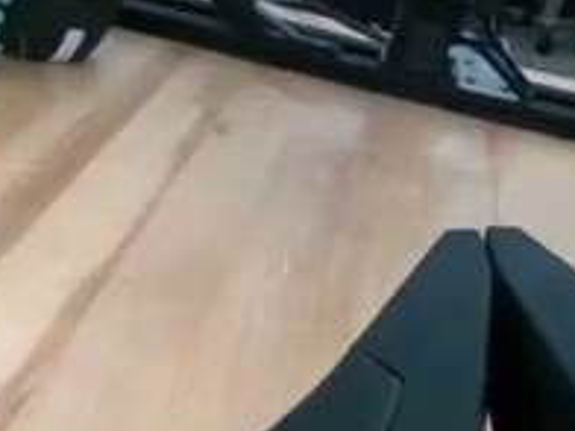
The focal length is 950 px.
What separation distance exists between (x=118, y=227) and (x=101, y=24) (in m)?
0.224

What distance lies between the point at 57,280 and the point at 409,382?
0.381m

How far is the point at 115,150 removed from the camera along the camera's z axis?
56.4cm

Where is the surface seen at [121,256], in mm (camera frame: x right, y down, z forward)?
(-77, 18, 463)

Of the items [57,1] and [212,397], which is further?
[57,1]

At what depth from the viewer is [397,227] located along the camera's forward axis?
54.9 centimetres

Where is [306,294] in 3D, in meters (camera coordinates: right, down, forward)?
(0.010, 0.037, 0.465)

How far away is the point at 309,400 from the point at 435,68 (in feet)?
2.312

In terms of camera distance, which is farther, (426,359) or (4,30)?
(4,30)

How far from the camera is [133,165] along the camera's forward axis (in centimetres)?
55.3

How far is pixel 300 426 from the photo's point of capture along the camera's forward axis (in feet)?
0.215

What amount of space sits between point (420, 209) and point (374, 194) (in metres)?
0.030

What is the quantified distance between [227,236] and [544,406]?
16.73 inches

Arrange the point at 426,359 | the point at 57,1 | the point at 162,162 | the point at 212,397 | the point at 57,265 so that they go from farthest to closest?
1. the point at 57,1
2. the point at 162,162
3. the point at 57,265
4. the point at 212,397
5. the point at 426,359

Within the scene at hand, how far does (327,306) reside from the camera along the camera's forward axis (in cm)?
45.8

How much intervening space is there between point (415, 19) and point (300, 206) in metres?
0.264

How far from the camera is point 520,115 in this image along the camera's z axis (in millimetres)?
744

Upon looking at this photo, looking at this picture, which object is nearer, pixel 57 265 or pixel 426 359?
pixel 426 359

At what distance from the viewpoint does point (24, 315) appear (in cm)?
40.6

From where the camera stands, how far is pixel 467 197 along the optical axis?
602mm

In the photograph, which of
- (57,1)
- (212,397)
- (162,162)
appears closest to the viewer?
(212,397)

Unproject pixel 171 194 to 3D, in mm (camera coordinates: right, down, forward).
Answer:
(-62, -12, 528)

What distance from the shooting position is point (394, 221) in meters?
0.552
